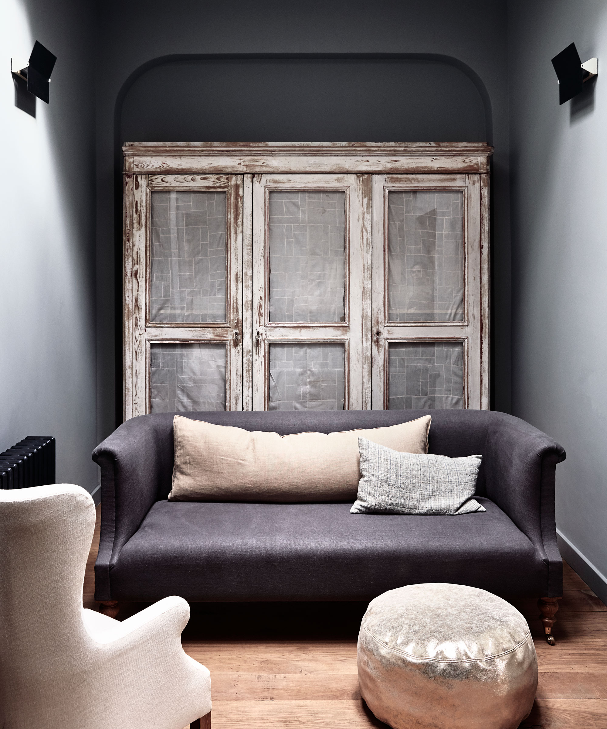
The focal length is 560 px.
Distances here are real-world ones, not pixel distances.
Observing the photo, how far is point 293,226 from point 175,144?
788mm

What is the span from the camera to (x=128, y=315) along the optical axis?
321cm

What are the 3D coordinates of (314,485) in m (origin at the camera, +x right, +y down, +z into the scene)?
(0.05, 0.48, 2.26)

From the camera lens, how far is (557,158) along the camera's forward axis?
2.78 m

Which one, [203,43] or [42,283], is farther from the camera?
[203,43]

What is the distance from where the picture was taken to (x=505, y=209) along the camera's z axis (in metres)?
3.57

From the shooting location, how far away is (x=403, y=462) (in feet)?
7.22

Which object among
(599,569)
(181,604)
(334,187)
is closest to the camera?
(181,604)

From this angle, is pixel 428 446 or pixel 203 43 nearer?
pixel 428 446

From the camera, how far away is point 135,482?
203 cm

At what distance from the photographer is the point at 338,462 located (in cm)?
227

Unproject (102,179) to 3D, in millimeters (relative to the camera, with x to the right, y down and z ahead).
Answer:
(-1258, -1157, 3535)

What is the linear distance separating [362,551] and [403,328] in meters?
1.62

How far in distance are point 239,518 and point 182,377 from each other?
4.42 ft

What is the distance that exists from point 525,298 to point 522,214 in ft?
1.63

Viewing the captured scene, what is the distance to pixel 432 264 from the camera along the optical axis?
3240mm

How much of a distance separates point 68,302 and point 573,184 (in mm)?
2588

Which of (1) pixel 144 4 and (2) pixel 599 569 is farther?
(1) pixel 144 4

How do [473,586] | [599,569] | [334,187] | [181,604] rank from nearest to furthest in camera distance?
[181,604] < [473,586] < [599,569] < [334,187]

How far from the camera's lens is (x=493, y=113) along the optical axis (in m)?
3.53

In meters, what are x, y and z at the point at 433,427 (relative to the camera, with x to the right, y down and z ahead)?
(0.57, 0.28, 2.47)

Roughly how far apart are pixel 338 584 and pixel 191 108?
9.96 ft

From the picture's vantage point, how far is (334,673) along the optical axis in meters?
1.78
